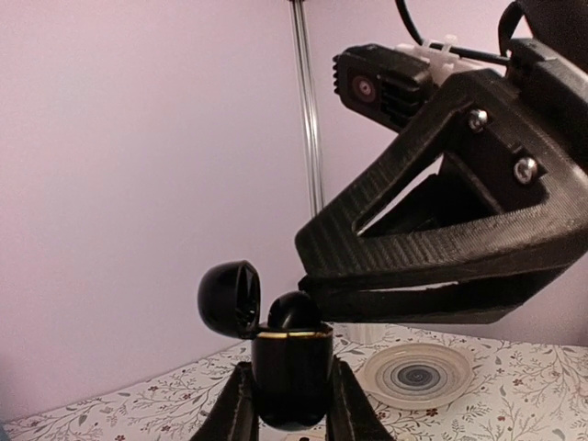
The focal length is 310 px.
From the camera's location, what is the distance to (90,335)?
44.4 centimetres

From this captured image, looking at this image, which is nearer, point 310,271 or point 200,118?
point 310,271

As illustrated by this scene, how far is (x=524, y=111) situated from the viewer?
0.069 meters

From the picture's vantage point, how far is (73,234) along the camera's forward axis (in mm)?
436

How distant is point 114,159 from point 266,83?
1.427ft

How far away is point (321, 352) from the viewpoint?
2.82 inches

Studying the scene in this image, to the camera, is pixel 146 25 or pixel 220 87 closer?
pixel 146 25

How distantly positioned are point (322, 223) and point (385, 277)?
0.84 inches

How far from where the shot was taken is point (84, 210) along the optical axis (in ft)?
1.482

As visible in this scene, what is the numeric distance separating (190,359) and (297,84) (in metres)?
0.750

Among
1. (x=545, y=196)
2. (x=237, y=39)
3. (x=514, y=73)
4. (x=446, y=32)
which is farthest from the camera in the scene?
(x=237, y=39)

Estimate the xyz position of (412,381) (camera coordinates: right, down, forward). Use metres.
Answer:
(0.197, 0.268, 0.433)

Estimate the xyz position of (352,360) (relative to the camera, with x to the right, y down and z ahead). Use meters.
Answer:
(0.117, 0.276, 0.548)

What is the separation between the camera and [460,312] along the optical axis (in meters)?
0.094

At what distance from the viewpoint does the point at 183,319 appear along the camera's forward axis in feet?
1.904

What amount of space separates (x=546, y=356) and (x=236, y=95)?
84.8 cm

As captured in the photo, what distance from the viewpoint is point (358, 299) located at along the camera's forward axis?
9.9 centimetres
